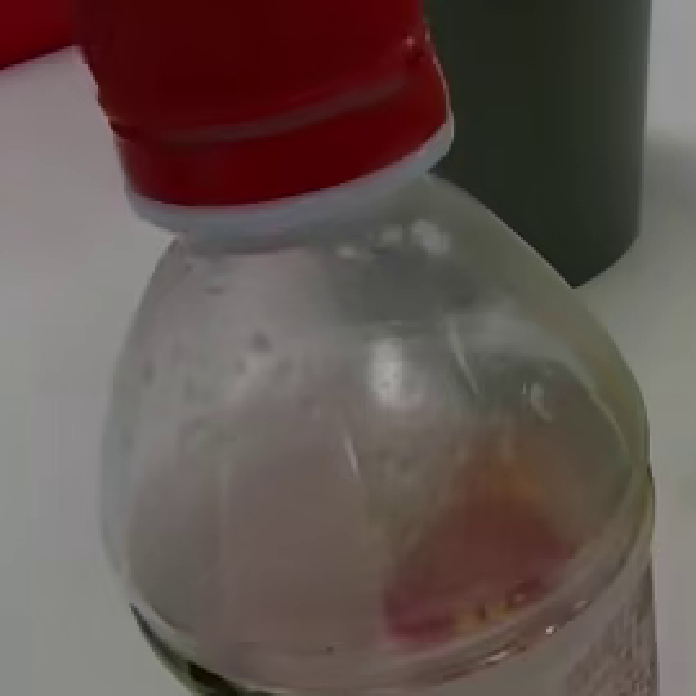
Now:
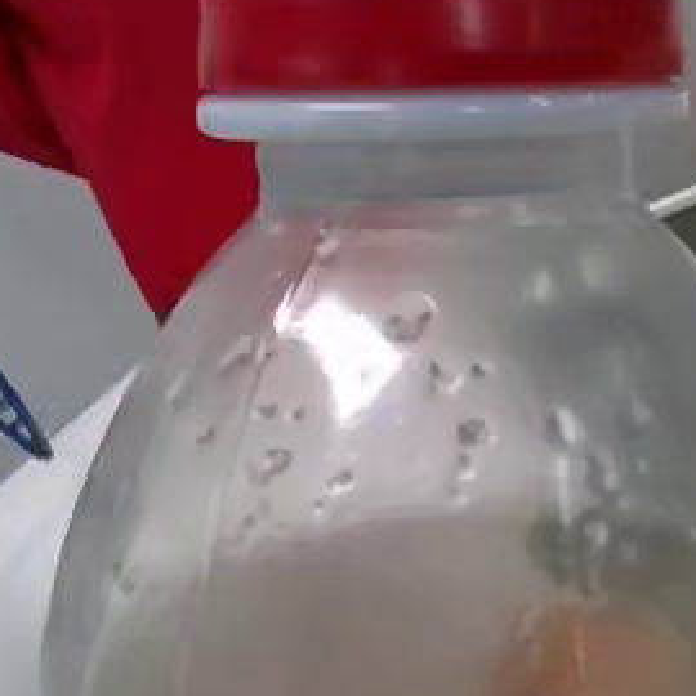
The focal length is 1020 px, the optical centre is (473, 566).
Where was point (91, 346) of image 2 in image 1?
out of view
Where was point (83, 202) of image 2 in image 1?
out of view
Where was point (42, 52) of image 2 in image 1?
out of view
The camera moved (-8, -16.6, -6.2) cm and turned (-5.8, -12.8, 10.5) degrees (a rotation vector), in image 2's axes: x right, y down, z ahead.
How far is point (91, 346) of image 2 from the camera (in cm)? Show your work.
Match in image 1: out of view, so can't triangulate
Estimated depth: about 165.3 cm
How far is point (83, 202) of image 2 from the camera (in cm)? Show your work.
Match in image 1: out of view, so can't triangulate
Estimated depth: about 154.5 cm
